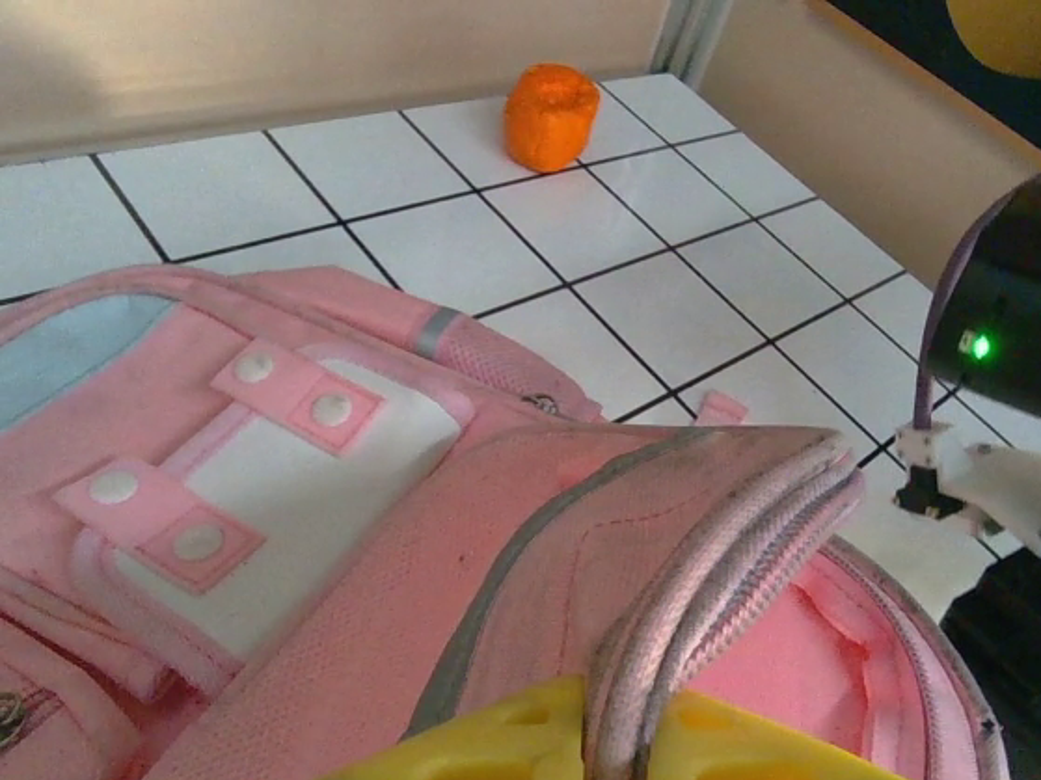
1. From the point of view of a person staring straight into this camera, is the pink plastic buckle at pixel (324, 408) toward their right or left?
right
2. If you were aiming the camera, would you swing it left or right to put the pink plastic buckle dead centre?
left
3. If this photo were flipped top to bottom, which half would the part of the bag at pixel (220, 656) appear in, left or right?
left
